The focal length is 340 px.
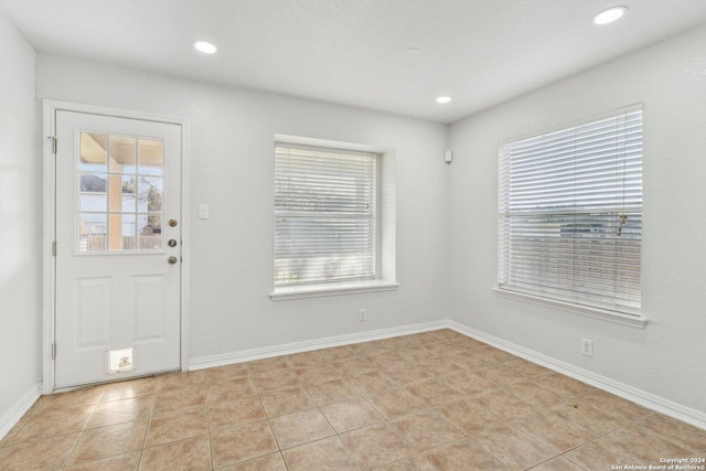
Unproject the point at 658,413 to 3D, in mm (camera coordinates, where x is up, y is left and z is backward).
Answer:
(-1134, -1948, -2188)

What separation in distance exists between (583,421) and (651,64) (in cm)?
234

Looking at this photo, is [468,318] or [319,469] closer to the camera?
[319,469]

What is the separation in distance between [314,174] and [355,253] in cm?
97

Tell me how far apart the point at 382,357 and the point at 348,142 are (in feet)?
6.85

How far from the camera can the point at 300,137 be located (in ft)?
10.6

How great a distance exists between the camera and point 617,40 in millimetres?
2193

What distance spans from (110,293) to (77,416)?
0.82 metres

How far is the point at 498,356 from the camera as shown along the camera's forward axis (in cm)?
312

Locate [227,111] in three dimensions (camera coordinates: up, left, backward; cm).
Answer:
(105, 106, -291)

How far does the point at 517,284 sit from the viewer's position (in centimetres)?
323

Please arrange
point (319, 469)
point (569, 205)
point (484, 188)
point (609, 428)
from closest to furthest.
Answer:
1. point (319, 469)
2. point (609, 428)
3. point (569, 205)
4. point (484, 188)

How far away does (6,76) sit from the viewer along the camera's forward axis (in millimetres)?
2002

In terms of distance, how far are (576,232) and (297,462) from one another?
2.57 meters

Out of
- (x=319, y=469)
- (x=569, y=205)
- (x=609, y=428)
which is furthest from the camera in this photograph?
(x=569, y=205)

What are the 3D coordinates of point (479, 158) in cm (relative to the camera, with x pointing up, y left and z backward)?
(81, -132, -357)

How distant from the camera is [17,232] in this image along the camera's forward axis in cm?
213

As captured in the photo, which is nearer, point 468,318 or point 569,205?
point 569,205

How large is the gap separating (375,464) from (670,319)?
2.07 metres

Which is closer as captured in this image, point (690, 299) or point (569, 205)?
point (690, 299)

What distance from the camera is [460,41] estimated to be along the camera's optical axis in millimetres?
2215

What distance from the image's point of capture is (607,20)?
1.98 metres

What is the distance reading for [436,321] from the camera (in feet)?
12.9
